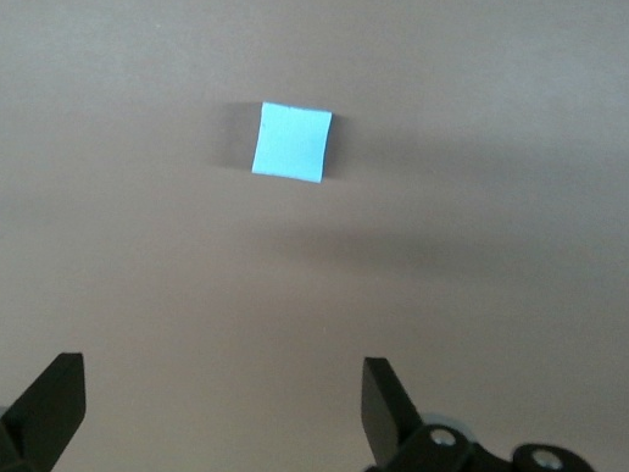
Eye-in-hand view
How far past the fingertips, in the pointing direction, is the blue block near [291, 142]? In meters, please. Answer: 0.243 m.
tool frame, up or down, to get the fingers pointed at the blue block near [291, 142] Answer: Up.
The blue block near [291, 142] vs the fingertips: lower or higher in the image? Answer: Higher.
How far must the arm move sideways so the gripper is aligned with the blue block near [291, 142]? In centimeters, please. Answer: Right 4.2 cm.
